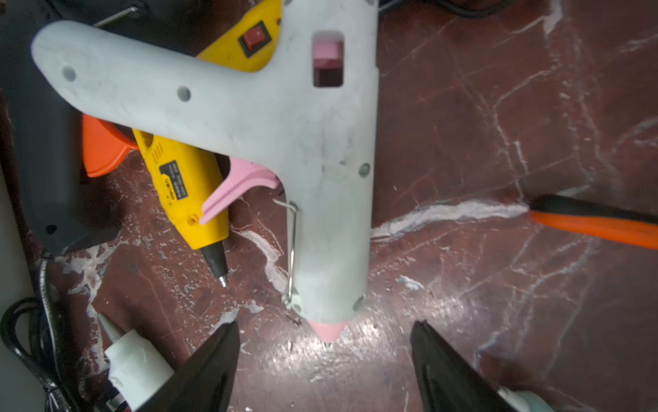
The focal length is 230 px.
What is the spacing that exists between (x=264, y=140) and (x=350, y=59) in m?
0.045

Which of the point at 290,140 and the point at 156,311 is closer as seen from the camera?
the point at 290,140

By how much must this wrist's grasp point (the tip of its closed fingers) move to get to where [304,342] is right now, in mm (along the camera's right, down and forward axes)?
(-14, 40, 66)

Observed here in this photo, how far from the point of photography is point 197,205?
5.23 inches

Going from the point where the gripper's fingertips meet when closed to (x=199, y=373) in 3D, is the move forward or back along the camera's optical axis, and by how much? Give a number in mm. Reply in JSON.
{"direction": "back", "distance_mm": 27}

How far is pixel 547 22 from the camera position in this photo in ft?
0.376

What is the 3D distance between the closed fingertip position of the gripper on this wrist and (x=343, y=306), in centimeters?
1.9

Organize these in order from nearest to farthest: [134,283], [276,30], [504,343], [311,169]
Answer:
[311,169] → [276,30] → [504,343] → [134,283]

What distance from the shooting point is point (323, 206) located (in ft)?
0.323

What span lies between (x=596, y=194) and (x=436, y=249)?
83mm

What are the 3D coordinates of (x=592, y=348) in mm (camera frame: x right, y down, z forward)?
(153, 77, 131)

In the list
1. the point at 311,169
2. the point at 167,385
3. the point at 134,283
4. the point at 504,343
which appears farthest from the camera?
the point at 134,283

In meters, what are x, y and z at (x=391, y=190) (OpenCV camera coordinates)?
(0.041, -0.007, 0.138)

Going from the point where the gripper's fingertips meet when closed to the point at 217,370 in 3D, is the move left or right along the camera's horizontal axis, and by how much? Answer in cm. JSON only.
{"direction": "left", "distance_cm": 3.6}

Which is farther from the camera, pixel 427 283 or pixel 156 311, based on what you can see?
pixel 156 311

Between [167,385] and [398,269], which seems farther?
[398,269]

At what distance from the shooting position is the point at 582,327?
0.131 m

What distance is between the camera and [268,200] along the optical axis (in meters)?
0.152

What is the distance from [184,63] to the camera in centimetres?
10.2

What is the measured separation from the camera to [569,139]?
120mm

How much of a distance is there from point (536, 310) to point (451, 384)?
10.9 cm

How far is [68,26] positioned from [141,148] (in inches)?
2.25

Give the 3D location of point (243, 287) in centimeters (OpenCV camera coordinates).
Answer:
(-5.7, 5.6, 16.3)

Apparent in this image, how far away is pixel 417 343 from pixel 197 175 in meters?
0.134

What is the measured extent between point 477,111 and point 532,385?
0.156m

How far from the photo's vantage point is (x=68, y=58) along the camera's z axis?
100mm

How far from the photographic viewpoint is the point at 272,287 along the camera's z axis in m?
0.159
